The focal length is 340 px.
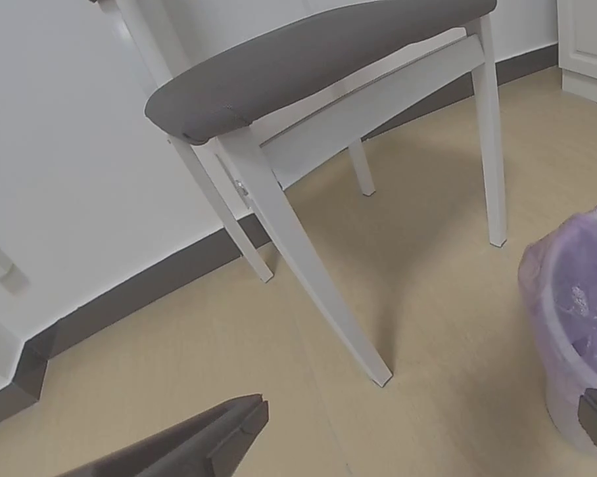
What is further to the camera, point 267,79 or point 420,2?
point 420,2

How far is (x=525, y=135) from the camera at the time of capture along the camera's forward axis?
2.492ft

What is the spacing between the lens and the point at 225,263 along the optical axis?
0.872 meters

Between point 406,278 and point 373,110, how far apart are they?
0.379 meters

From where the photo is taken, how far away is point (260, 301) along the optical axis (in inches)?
28.62

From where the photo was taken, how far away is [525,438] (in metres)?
0.324

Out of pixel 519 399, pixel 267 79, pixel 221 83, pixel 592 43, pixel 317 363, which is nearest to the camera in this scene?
pixel 267 79

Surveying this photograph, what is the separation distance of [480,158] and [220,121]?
75.6 cm

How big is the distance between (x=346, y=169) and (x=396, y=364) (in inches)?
24.82

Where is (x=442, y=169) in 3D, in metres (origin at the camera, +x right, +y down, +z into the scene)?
(0.354, -0.176, 0.794)

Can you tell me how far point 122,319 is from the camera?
909 mm

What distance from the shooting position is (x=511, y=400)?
1.201ft

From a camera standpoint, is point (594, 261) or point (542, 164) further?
point (542, 164)

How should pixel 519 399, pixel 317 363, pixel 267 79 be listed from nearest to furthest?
pixel 267 79
pixel 519 399
pixel 317 363

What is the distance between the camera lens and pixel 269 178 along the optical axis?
27.2cm

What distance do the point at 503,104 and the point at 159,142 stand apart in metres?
0.992

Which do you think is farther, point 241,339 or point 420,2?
point 241,339

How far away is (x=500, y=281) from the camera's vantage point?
500 mm

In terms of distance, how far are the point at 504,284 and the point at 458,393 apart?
0.675 feet

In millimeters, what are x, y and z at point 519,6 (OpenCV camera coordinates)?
(704, -831, 859)

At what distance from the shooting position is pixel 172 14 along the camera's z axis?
2.589ft

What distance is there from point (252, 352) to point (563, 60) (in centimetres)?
120.7

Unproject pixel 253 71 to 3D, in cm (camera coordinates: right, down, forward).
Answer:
(-4.3, -13.5, 27.1)
